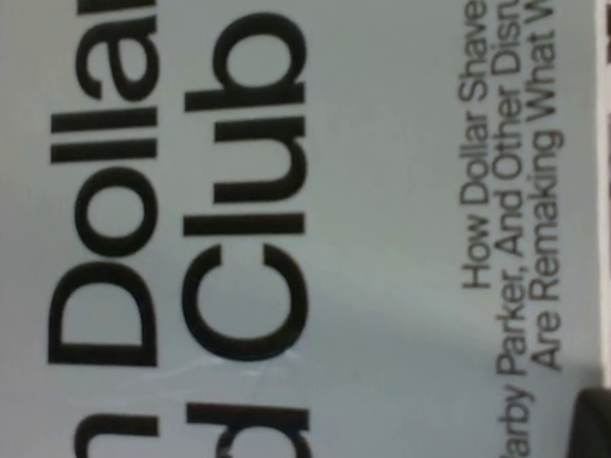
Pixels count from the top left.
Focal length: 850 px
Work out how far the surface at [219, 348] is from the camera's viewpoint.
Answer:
about 5.5 in
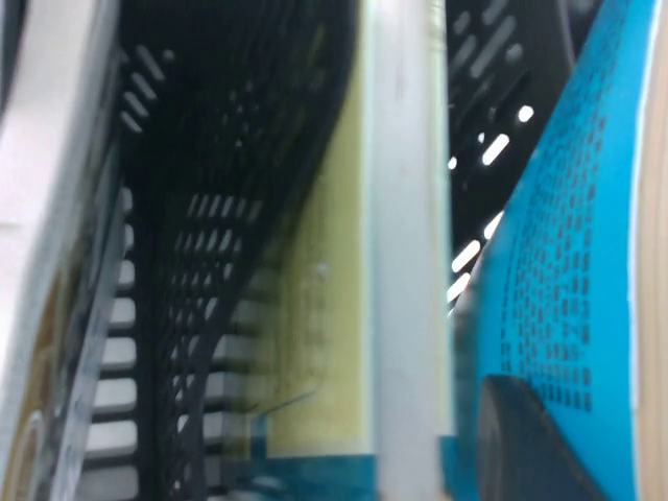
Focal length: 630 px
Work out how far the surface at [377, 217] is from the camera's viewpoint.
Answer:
about 5.7 in
